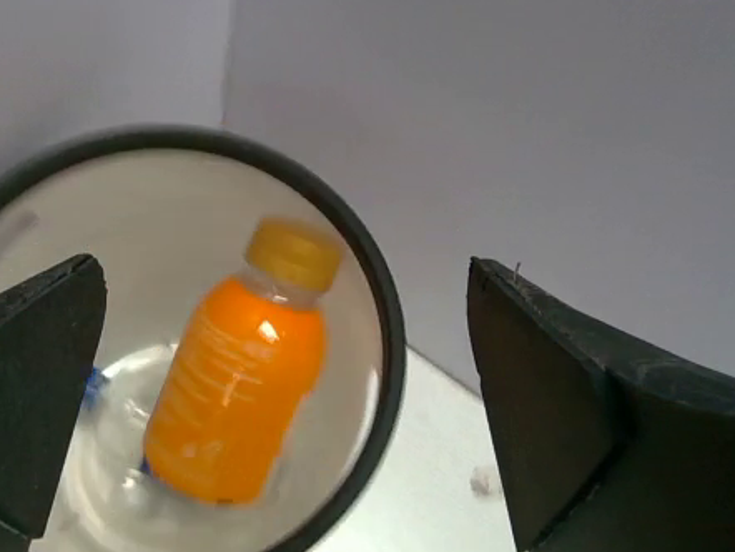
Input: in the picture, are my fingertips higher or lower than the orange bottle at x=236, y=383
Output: Higher
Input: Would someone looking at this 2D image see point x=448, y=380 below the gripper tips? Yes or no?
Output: Yes
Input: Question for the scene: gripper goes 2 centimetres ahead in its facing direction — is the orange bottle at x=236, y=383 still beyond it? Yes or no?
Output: Yes
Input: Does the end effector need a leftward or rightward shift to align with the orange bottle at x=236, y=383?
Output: left
